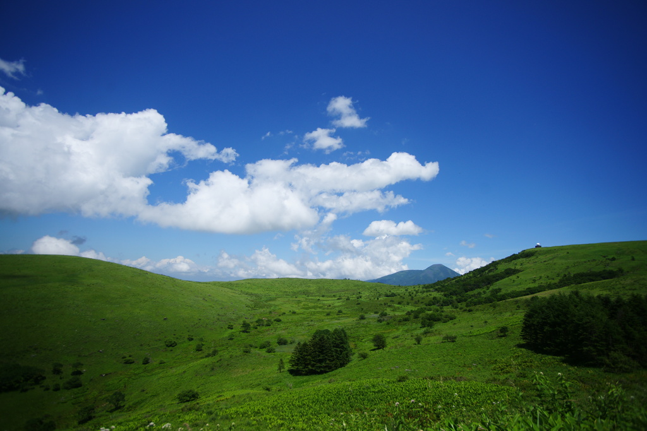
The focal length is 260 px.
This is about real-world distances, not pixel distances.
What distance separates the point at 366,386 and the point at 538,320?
28.1 meters

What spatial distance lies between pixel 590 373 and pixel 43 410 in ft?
251

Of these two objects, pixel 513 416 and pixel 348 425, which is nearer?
pixel 513 416

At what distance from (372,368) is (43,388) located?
199 ft

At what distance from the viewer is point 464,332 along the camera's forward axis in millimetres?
54438

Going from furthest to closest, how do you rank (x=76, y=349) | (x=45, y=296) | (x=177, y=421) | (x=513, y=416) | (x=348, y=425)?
(x=45, y=296), (x=76, y=349), (x=177, y=421), (x=348, y=425), (x=513, y=416)

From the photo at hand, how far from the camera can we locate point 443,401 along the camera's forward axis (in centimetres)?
2242

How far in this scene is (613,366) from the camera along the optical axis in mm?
25844

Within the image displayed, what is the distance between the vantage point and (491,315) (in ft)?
219

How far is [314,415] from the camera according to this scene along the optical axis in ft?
79.6

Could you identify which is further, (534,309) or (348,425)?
(534,309)

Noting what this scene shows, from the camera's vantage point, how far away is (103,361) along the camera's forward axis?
198 feet

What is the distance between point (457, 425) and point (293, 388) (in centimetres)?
4118

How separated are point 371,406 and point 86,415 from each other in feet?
148

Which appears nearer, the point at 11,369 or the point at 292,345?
the point at 11,369

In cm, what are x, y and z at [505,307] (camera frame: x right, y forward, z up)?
(5195, 7281, -2629)

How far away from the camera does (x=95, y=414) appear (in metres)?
41.2

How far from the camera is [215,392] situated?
42.4 m

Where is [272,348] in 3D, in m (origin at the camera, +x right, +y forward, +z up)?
(-13.92, 69.94, -36.32)

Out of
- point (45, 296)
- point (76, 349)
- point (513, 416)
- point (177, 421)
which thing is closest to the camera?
point (513, 416)

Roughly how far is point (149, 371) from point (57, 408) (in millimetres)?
17071

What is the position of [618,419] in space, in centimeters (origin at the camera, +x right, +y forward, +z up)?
(397, 344, -274)

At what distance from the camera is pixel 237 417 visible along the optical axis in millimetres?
26719
